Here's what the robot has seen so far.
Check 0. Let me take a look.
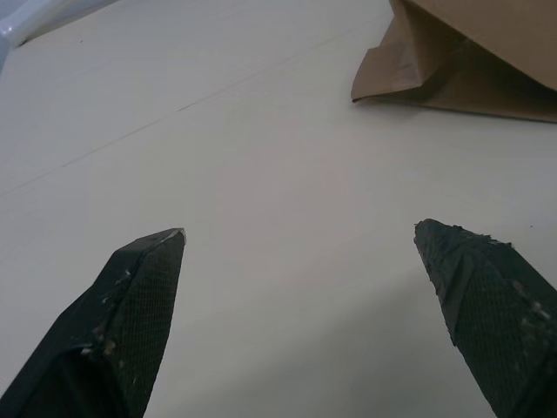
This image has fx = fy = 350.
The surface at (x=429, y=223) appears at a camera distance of 4 in.
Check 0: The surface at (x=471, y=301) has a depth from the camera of 3 in.
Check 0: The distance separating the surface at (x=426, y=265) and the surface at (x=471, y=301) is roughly 1 in.
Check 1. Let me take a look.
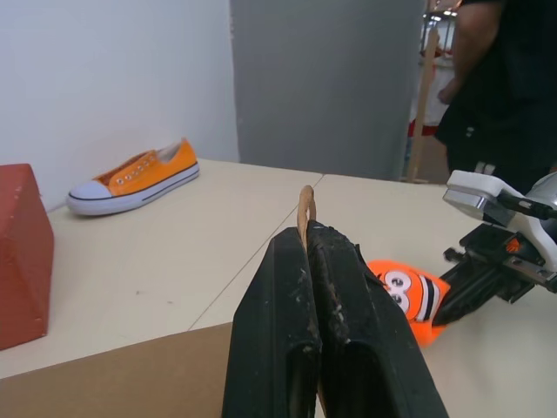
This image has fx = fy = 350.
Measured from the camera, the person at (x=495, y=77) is 36 in away.
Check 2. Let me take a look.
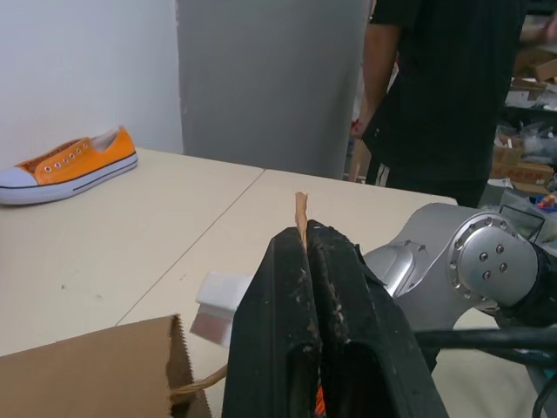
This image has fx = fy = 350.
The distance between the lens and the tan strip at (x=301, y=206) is 4 in.
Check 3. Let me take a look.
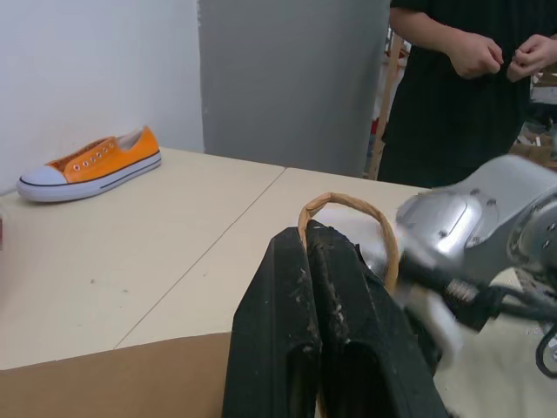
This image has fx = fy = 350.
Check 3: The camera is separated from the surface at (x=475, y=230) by 8 in.
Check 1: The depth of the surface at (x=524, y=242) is 10 in.
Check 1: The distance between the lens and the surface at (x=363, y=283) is 3 in.
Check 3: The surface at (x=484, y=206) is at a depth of 8 in.
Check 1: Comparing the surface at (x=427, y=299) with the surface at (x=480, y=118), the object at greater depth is the surface at (x=480, y=118).
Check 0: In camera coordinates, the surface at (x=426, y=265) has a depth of 4 in.
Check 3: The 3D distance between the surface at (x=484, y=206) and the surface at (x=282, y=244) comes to 7 in.
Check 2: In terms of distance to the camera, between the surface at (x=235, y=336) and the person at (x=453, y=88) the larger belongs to the person at (x=453, y=88).
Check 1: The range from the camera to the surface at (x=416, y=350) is 2 in.
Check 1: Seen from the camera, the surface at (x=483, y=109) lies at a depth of 36 in.
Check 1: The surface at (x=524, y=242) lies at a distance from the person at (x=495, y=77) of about 33 in.
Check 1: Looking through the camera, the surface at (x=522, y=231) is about 10 in away.
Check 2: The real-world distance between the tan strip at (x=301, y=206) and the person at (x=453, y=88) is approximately 37 in.
